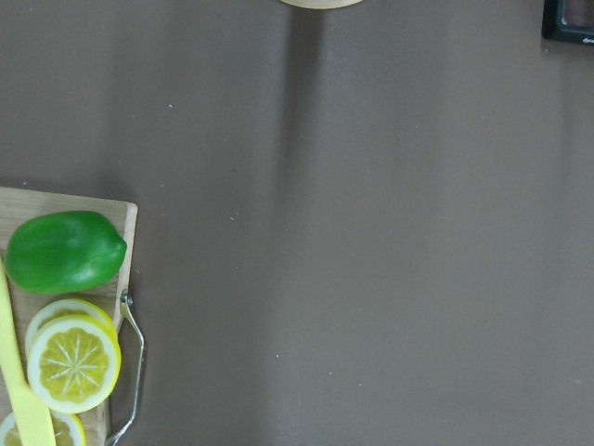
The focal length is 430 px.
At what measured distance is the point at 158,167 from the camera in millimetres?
307

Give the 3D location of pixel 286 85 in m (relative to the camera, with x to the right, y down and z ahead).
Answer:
(-0.009, -0.098, 0.309)

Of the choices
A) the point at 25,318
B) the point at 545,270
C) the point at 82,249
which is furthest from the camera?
the point at 545,270

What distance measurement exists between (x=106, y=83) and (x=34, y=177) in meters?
0.085

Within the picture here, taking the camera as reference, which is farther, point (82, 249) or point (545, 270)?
point (545, 270)

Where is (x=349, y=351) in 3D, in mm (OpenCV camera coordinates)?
(36, 92, 305)

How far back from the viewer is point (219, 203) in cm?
30.7

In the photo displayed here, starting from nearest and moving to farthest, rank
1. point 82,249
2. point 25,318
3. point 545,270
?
point 82,249
point 25,318
point 545,270

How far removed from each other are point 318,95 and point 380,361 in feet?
0.641

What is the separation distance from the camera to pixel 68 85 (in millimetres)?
308

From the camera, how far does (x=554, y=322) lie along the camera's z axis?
30.6 cm

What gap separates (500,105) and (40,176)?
13.16 inches

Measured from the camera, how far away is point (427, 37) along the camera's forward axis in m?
0.310

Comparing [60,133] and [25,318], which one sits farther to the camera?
[60,133]

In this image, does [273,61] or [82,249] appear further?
[273,61]

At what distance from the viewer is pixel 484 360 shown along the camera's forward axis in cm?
30.5

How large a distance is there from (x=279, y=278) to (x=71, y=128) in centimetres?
18.4

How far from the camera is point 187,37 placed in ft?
1.015

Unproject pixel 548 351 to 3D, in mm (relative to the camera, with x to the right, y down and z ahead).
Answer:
(179, 93, 305)

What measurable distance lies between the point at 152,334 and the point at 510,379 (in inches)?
10.09

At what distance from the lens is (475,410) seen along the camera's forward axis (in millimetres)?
304

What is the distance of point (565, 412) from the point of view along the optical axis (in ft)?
0.998

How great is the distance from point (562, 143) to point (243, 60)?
238 mm
